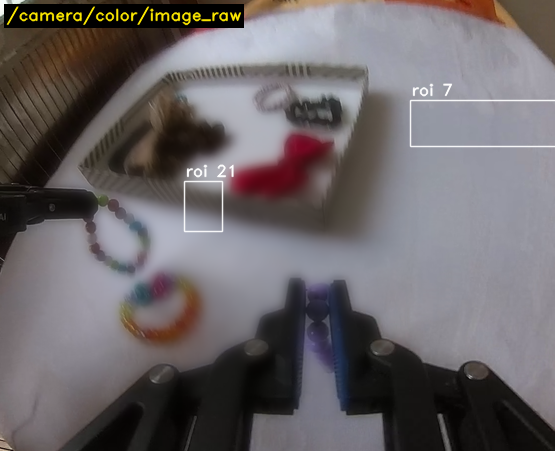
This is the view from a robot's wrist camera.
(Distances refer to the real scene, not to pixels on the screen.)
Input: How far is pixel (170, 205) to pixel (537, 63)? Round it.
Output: 0.57m
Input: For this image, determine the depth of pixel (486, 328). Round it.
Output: 0.17m
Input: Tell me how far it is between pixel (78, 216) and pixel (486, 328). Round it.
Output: 0.30m
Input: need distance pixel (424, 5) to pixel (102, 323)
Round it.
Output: 0.62m
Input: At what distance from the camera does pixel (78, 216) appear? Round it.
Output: 0.18m
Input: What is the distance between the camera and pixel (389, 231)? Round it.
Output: 0.24m
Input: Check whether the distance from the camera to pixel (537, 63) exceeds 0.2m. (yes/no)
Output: yes
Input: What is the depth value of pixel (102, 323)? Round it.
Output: 0.24m
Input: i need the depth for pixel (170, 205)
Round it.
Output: 0.30m
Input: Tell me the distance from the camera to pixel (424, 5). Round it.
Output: 0.36m
